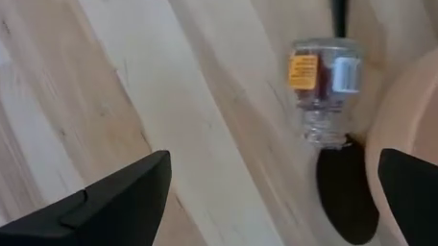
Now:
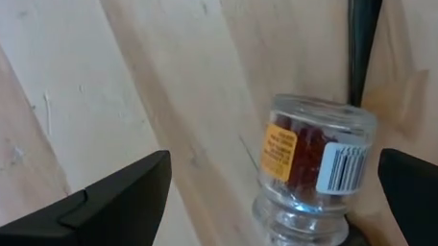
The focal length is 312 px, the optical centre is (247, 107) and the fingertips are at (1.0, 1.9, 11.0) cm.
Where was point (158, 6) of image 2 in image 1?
out of view
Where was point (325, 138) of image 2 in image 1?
[334, 56]
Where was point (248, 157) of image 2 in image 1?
[274, 92]
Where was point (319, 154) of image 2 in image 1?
[332, 66]
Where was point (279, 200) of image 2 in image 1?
[308, 104]
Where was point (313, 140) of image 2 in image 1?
[327, 59]
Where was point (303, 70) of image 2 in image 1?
[302, 24]
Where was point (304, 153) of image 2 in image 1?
[322, 68]
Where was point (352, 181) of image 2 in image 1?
[355, 83]
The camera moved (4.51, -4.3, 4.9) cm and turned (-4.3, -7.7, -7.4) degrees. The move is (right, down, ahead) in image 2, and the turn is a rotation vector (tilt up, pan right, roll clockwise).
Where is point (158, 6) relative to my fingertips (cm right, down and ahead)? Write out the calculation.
Match in image 1: out of view, so can't triangulate
Depth by eye ≈ 12.9 cm
Right of the camera = (x − centre x) × depth / focal length = (158 − 247) × 12.9 / 312 = -3.7 cm
Down from the camera = (y − centre y) × depth / focal length = (6 − 107) × 12.9 / 312 = -4.2 cm
Offset = (right, down, depth) − fingertips = (-3.7, -4.2, 12.9) − (1.0, 1.9, 11.0) = (-4.7, -6.1, 1.9) cm
Is that point where the fingertips would close? no
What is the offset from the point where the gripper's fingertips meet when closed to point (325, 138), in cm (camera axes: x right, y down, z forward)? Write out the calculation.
Match in image 1: (334, 56)
Lens distortion: small
Corrected for the turn = (334, 56) rotated by (4.3, 7.7, 7.4) degrees = (391, 44)
Shift in y = 44 − 138 = -94 px
Pixels from centre = 44 − 107 = -63 px
Depth = (focal length × move down − pixels from centre × move ahead) / shift = (312 × (-4.3) − (-63) × 4.9) / (-94) = (-1341.6 − (-308.7)) / (-94) = -1032.9 / (-94) = 11.0 cm
Right of the camera = (x − centre x) × depth / focal length = (325 − 247) × 11.0 / 312 = 2.8 cm
Down from the camera = (y − centre y) × depth / focal length = (138 − 107) × 11.0 / 312 = 1.1 cm
Offset = (right, down, depth) − fingertips = (2.8, 1.1, 11.0) − (1.0, 1.9, 11.0) = (1.8, -0.8, 0.0) cm
Is that point where the fingertips would close? yes
